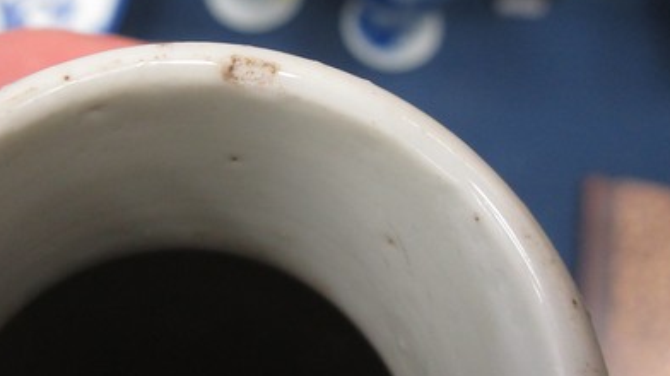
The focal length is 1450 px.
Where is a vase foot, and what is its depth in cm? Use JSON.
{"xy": [393, 47], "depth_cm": 76.7}
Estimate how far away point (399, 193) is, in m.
0.422
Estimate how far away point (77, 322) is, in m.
0.459
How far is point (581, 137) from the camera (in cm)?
74.3
